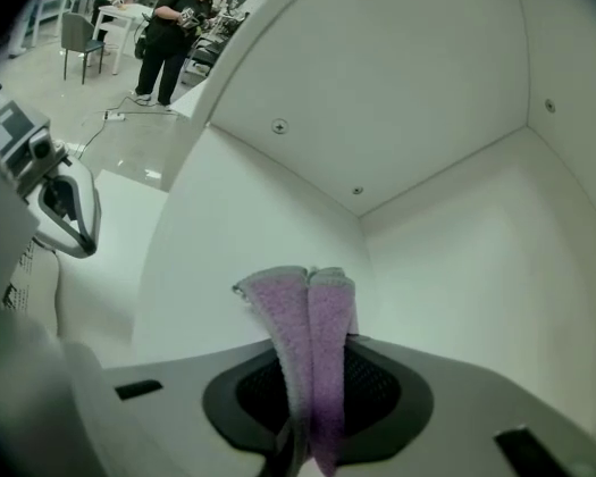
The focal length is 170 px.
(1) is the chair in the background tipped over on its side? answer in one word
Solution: no
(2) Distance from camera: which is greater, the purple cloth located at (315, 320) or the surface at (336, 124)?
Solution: the surface at (336, 124)
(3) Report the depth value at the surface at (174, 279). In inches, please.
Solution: about 3.2 in
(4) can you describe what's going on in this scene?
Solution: a gripper is holding a folded purple cloth with grey edging in front of a white cabinet or box-like space with screws in its panels. in the background there's a person in dark clothes standing near a chair and a white table, with some cables on the floor. another robot gripper or similar device is visible at the left.
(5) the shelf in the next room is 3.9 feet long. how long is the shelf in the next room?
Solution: 3.9 feet long
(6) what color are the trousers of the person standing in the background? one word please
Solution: black
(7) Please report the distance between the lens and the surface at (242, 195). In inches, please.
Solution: about 5.3 in
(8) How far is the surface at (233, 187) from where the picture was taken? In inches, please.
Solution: about 5.2 in
